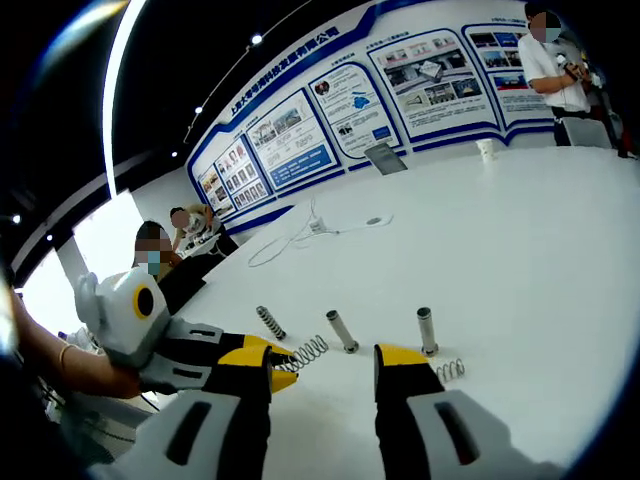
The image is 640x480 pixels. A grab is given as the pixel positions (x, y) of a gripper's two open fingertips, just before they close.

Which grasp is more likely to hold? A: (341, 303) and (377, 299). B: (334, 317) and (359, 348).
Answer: B

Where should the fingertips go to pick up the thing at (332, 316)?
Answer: [[339, 346], [346, 321]]

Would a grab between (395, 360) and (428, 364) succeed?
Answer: No

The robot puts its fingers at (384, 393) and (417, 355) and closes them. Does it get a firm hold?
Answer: No

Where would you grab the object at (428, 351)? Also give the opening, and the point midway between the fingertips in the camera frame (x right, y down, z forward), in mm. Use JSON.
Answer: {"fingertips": [[410, 328], [444, 342]], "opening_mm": 37, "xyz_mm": [88, 76, 154]}

